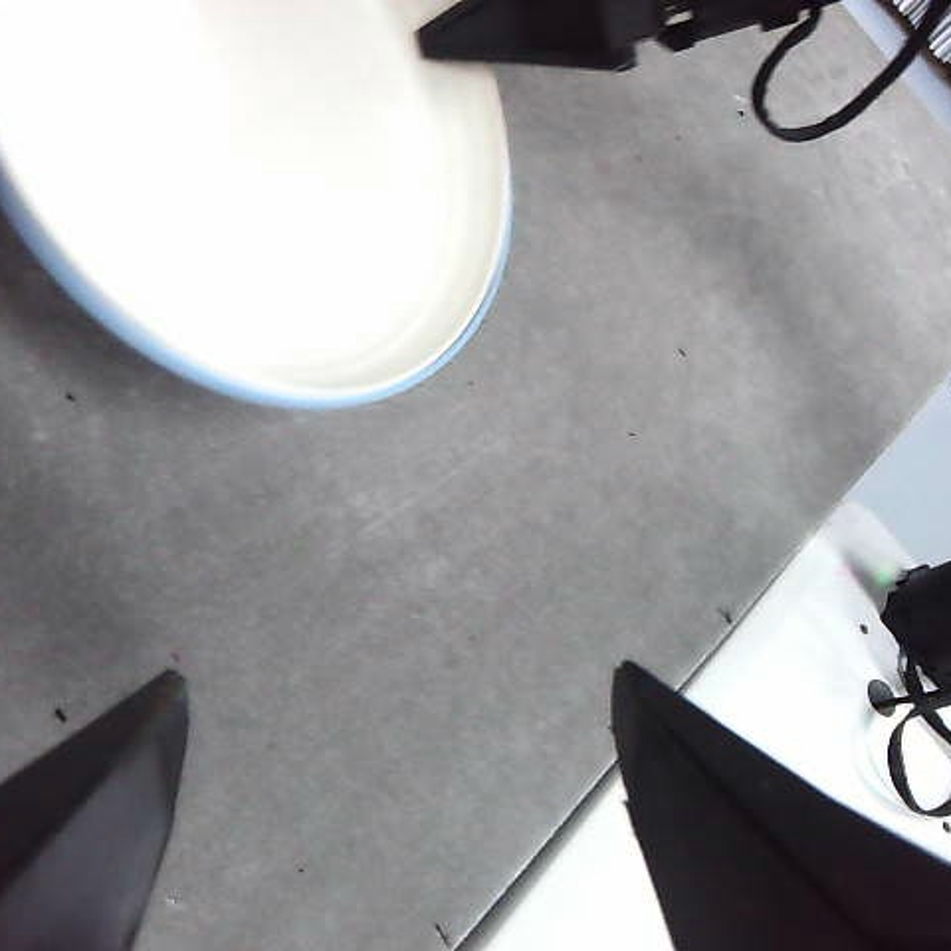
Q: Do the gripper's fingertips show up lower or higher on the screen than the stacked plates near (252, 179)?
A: In the image, the gripper's fingertips appear lower than the stacked plates near (252, 179).
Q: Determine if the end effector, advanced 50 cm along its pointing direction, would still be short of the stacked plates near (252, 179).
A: No.
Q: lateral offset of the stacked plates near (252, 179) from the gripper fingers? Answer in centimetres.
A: It comes to 5.6 cm left.
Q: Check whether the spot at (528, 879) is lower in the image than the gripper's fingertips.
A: Yes.
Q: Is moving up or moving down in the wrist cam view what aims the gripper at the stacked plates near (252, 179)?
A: Shift up.
